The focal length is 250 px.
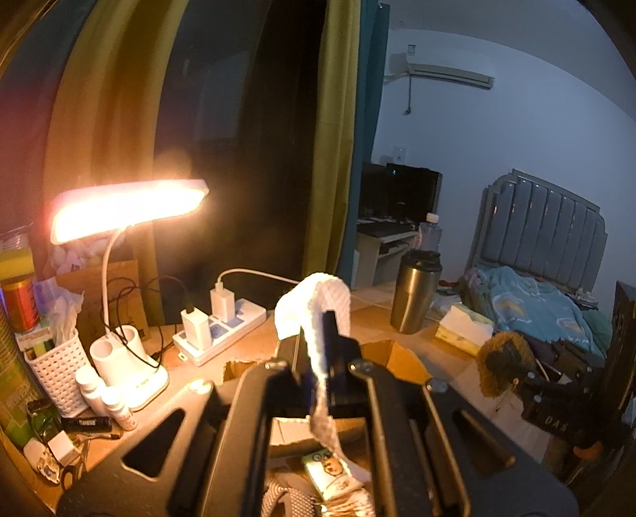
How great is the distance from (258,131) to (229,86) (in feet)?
0.731

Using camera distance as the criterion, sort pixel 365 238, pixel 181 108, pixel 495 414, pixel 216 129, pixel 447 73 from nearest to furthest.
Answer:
pixel 495 414
pixel 181 108
pixel 216 129
pixel 365 238
pixel 447 73

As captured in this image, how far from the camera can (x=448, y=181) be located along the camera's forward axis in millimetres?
1777

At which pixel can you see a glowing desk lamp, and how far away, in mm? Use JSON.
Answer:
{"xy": [127, 207], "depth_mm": 135}

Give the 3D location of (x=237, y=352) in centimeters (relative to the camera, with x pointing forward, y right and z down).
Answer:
(38.2, -13.6, 16.6)

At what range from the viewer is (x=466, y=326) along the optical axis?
1.336ft

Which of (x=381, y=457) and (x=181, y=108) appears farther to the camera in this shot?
(x=181, y=108)

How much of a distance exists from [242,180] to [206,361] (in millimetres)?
654

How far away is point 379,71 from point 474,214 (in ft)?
4.515

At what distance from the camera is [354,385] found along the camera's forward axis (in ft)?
0.244

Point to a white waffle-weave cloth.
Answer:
(314, 306)

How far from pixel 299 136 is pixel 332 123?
0.524 ft

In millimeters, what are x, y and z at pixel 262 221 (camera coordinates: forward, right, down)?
(926, -211, -138)

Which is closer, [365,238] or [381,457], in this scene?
[381,457]

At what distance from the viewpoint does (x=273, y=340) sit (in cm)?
42.9

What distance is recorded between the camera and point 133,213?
5.77 inches

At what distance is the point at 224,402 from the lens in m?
0.064

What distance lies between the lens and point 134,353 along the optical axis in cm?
24.6

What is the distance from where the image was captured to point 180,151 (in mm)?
594
